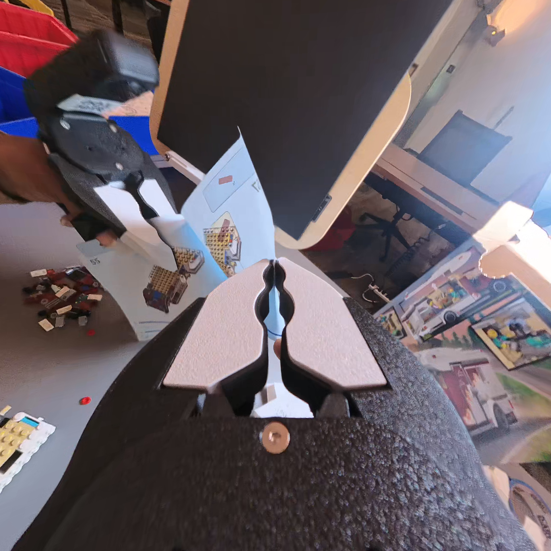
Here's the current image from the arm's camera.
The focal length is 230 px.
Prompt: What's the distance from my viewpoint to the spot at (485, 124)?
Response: 476 centimeters

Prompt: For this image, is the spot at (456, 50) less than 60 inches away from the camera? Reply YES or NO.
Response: NO

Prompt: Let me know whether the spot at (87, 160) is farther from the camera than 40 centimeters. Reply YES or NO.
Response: NO

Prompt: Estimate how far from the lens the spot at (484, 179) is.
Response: 475 centimeters

